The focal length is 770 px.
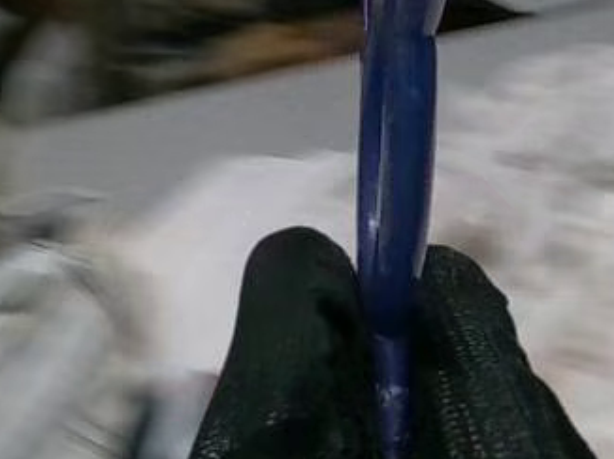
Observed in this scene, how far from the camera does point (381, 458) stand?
0.221 ft

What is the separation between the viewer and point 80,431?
0.244 metres

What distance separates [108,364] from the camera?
26.0cm

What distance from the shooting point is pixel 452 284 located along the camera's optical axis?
82 mm

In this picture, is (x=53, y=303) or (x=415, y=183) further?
(x=53, y=303)

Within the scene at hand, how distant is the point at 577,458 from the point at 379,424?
17mm

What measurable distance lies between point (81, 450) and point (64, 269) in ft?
0.290

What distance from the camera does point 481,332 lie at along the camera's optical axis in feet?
0.243

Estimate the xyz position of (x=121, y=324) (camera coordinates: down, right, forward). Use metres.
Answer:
(0.034, -0.067, 0.275)

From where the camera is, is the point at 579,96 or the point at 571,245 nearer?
the point at 571,245

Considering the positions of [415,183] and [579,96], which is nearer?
[415,183]

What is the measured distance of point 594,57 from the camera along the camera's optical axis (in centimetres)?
49.1

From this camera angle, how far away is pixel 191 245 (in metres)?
0.362

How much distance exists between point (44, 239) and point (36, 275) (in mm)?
34

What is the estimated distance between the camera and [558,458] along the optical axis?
6.3cm

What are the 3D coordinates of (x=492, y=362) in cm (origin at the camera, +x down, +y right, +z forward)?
(1.2, 1.7, 7.0)

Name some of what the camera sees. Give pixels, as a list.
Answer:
- blue translucent hanger (387, 40)
